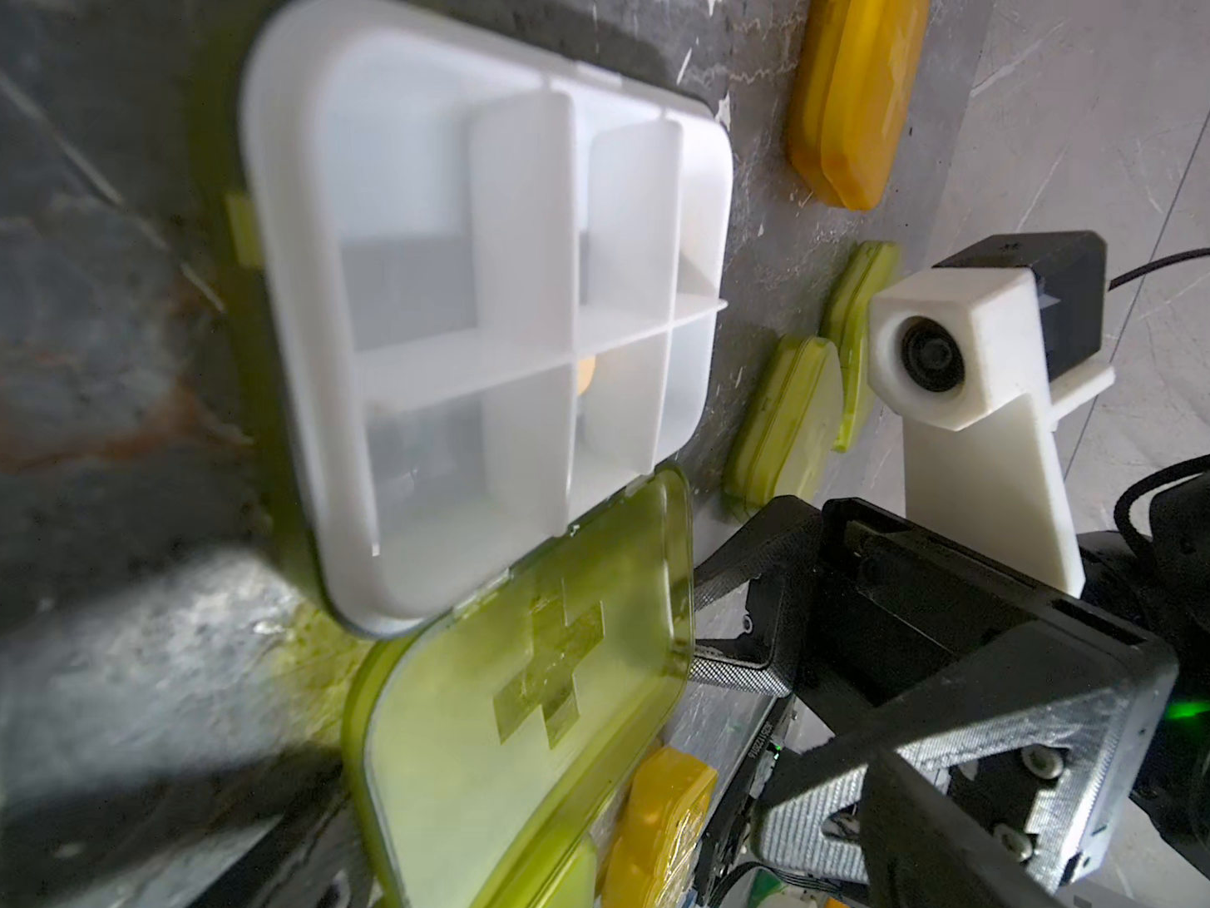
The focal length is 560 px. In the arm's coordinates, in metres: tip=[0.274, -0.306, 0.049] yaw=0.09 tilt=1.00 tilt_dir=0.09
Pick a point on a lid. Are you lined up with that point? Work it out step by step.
Lid: at (512, 717)
Where the gripper would land if it went straight down: (495, 716)
Offset right in the picture ≈ 0.004 m
Offset up in the picture ≈ -0.004 m
Picture right, in the arm's axes = (cos(yaw), sin(yaw)) = (cos(0.09), sin(0.09)) = (0.996, 0.090)
Picture up, in the arm's axes = (-sin(yaw), cos(yaw)) = (-0.090, 0.996)
Move = offset right × picture right + offset up × picture up = 0.004 × (0.996, 0.090) + (-0.004) × (-0.090, 0.996) = (0.004, -0.004) m
New position = tip + move = (0.274, -0.306) + (0.004, -0.004) = (0.278, -0.310) m
Distance to move = √(0.004² + (-0.004)²) = 0.006 m
Lined up (within 0.02 m)? 0.006 < 0.02, so yes
